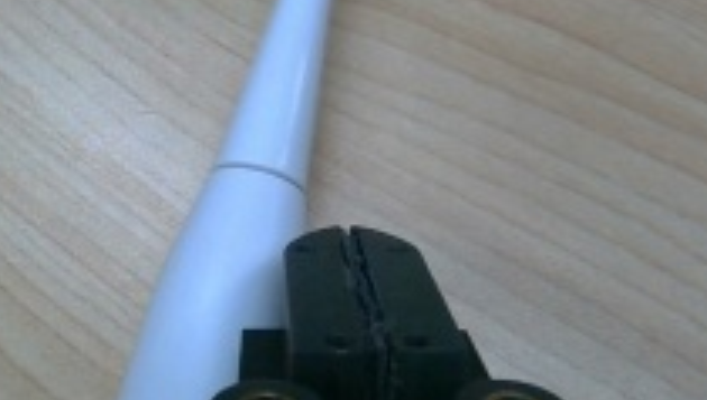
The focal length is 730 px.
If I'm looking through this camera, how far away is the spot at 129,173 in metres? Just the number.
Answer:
0.133
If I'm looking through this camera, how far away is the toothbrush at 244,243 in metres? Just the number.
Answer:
0.100
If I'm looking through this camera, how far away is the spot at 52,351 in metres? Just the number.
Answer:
0.119
